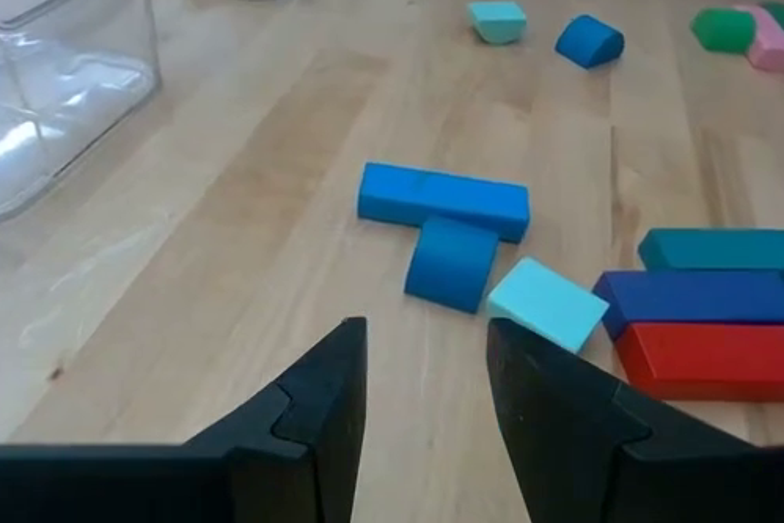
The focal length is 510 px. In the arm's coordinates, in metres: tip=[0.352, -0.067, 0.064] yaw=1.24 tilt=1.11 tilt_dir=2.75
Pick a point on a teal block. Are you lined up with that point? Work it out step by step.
Teal block: at (538, 299)
Where the gripper would land if lowered vertically: (382, 470)
Offset right in the image ≈ 0.055 m
Offset up in the image ≈ 0.056 m
Image right, in the arm's axes = (cos(yaw), sin(yaw)) = (cos(1.24), sin(1.24)) = (0.325, 0.946)
Image up, in the arm's axes = (-sin(yaw), cos(yaw)) = (-0.946, 0.325)
Move = offset right × image right + offset up × image up = 0.055 × (0.325, 0.946) + 0.056 × (-0.946, 0.325) = (-0.035, 0.070) m
Target = tip + move = (0.352, -0.067) + (-0.035, 0.070) = (0.317, 0.003) m
Distance to move = √((-0.035)² + 0.070²) = 0.078 m
Lined up (within 0.02 m)? 0.078 ≥ 0.02, so no
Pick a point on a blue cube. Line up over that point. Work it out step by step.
Blue cube: at (457, 245)
Where the gripper would land if lowered vertically: (382, 470)
Offset right in the image ≈ 0.026 m
Offset up in the image ≈ 0.080 m
Image right, in the arm's axes = (cos(yaw), sin(yaw)) = (cos(1.24), sin(1.24)) = (0.325, 0.946)
Image up, in the arm's axes = (-sin(yaw), cos(yaw)) = (-0.946, 0.325)
Move = offset right × image right + offset up × image up = 0.026 × (0.325, 0.946) + 0.080 × (-0.946, 0.325) = (-0.067, 0.051) m
Target = tip + move = (0.352, -0.067) + (-0.067, 0.051) = (0.285, -0.016) m
Distance to move = √((-0.067)² + 0.051²) = 0.084 m
Lined up already (within 0.02 m)? 0.084 ≥ 0.02, so no
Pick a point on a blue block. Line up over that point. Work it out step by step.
Blue block: at (406, 195)
Where the gripper would land if lowered vertically: (382, 470)
Offset right in the image ≈ 0.009 m
Offset up in the image ≈ 0.113 m
Image right, in the arm's axes = (cos(yaw), sin(yaw)) = (cos(1.24), sin(1.24)) = (0.325, 0.946)
Image up, in the arm's axes = (-sin(yaw), cos(yaw)) = (-0.946, 0.325)
Move = offset right × image right + offset up × image up = 0.009 × (0.325, 0.946) + 0.113 × (-0.946, 0.325) = (-0.104, 0.045) m
Target = tip + move = (0.352, -0.067) + (-0.104, 0.045) = (0.248, -0.022) m
Distance to move = √((-0.104)² + 0.045²) = 0.113 m
Lined up already (within 0.02 m)? 0.113 ≥ 0.02, so no
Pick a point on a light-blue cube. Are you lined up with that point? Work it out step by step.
Light-blue cube: at (495, 16)
Where the gripper would land if lowered vertically: (382, 470)
Offset right in the image ≈ 0.074 m
Offset up in the image ≈ 0.297 m
Image right, in the arm's axes = (cos(yaw), sin(yaw)) = (cos(1.24), sin(1.24)) = (0.325, 0.946)
Image up, in the arm's axes = (-sin(yaw), cos(yaw)) = (-0.946, 0.325)
Move = offset right × image right + offset up × image up = 0.074 × (0.325, 0.946) + 0.297 × (-0.946, 0.325) = (-0.257, 0.167) m
Target = tip + move = (0.352, -0.067) + (-0.257, 0.167) = (0.095, 0.100) m
Distance to move = √((-0.257)² + 0.167²) = 0.306 m
Lined up (within 0.02 m)? 0.306 ≥ 0.02, so no
